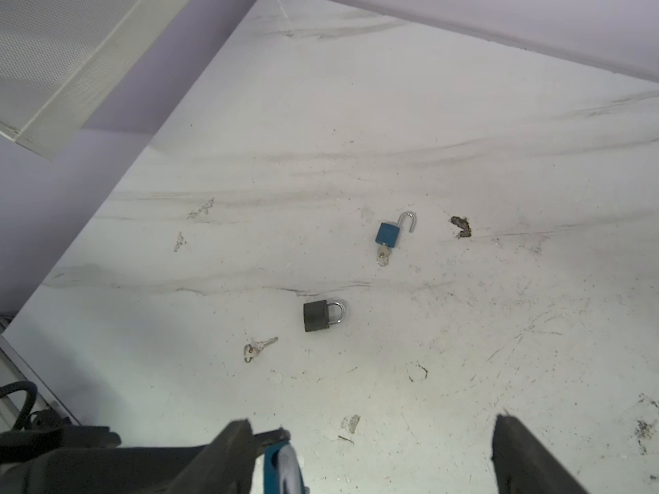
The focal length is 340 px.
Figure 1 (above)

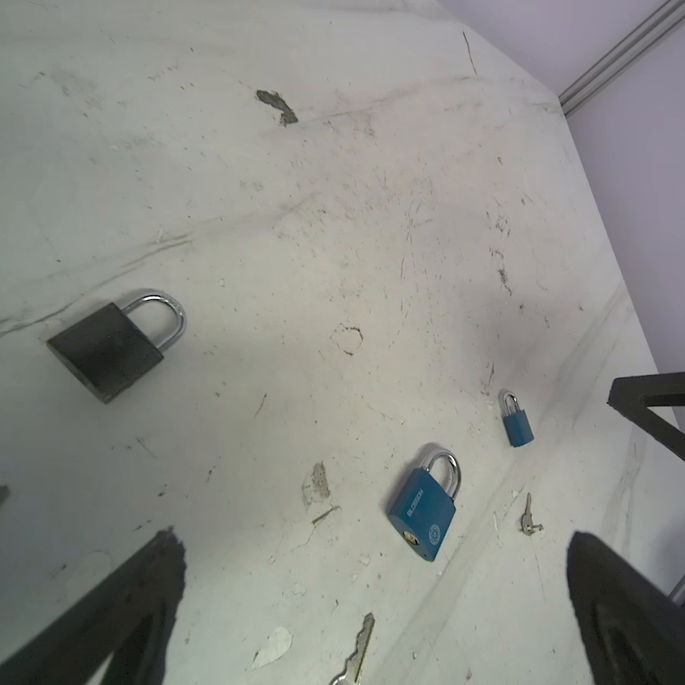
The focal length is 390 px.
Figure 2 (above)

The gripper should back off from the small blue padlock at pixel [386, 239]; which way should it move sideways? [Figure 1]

left

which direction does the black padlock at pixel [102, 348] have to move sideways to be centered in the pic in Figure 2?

right

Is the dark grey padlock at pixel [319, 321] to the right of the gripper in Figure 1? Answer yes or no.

no

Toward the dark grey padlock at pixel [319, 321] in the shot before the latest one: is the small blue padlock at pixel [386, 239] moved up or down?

down

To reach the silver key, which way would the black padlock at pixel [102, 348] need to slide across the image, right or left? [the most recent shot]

right

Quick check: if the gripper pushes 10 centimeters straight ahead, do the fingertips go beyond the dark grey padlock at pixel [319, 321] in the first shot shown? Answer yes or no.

no

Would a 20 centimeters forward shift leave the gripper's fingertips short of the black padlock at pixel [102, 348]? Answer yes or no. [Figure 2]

no

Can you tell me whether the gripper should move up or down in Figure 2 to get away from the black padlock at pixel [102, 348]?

down

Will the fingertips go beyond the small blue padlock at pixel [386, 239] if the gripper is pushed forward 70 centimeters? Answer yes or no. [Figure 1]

yes

